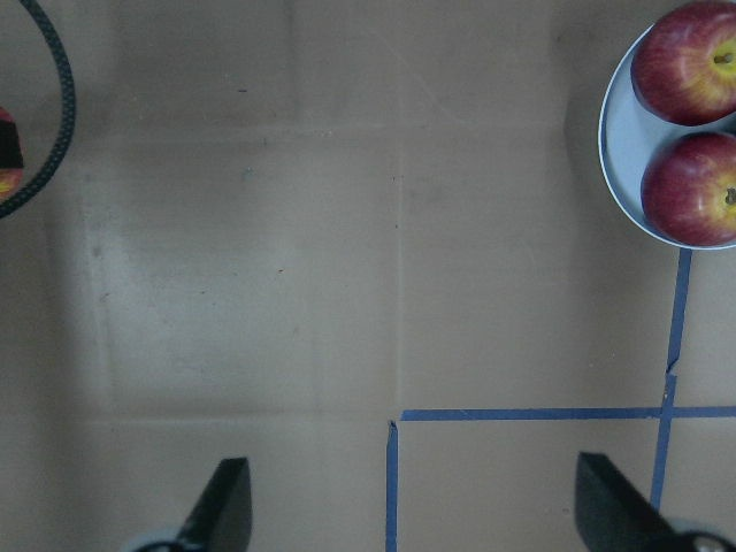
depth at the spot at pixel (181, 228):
42.8 cm
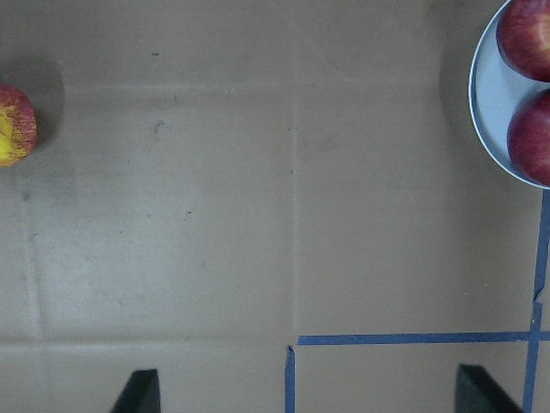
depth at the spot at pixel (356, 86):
42.6 cm
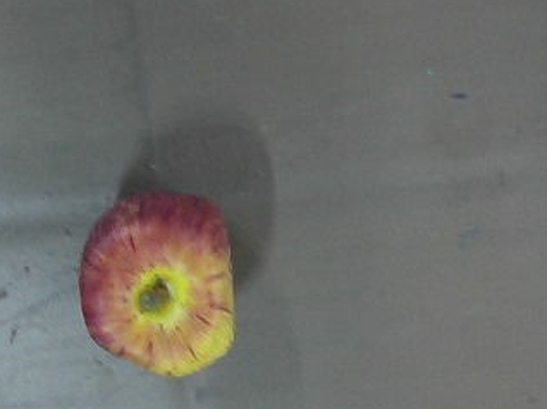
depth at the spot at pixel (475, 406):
38.1 cm
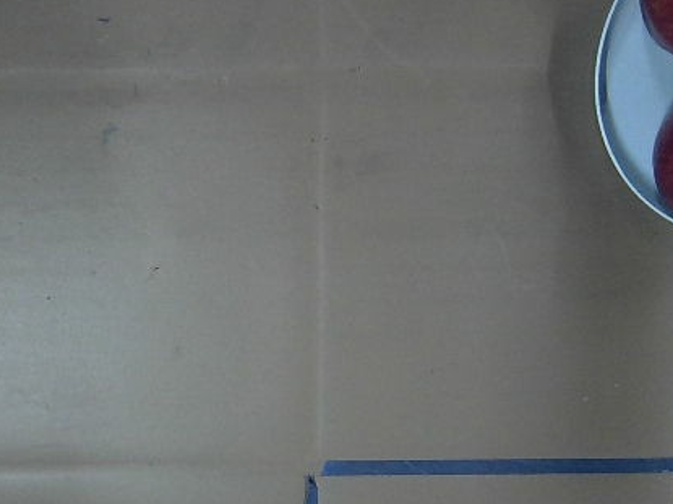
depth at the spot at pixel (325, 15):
41.9 cm
